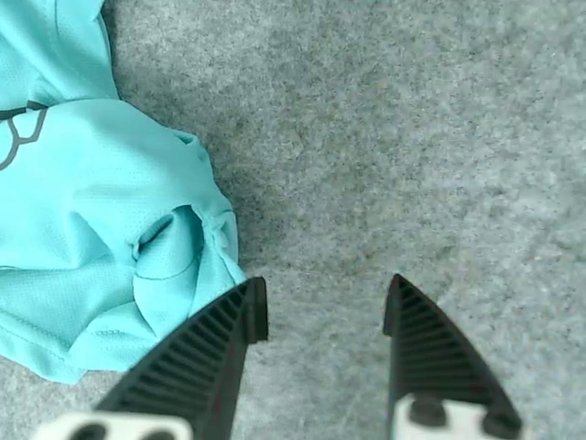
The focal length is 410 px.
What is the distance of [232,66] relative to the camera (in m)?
0.192

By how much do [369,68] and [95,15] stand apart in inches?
4.88

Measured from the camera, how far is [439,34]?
0.621 feet

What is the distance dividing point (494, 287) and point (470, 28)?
0.403 ft

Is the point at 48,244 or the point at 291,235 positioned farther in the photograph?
the point at 291,235

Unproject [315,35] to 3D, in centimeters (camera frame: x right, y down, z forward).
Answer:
(1.0, -8.5, 19.0)

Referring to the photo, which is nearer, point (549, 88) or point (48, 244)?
point (48, 244)

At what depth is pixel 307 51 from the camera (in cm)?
19.1

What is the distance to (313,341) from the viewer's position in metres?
0.210

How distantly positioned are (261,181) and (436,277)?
0.098 metres

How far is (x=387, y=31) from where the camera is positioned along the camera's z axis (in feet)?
0.621

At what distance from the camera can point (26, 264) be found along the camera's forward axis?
17.6 centimetres

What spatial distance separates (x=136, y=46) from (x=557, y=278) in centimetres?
23.0

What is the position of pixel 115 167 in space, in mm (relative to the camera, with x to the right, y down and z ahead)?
(-60, -18, 142)

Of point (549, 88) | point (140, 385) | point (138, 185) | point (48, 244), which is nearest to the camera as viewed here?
point (140, 385)

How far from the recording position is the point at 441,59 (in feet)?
0.626

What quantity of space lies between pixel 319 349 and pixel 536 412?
0.389 feet

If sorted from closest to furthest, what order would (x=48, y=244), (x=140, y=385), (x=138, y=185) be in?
(x=140, y=385) < (x=138, y=185) < (x=48, y=244)

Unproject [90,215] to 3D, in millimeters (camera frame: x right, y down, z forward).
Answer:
(-70, -2, 143)

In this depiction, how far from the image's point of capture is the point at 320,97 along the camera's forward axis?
0.634ft

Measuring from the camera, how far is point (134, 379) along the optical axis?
0.287 ft

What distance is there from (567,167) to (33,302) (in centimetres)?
25.8

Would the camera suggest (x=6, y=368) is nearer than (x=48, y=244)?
No
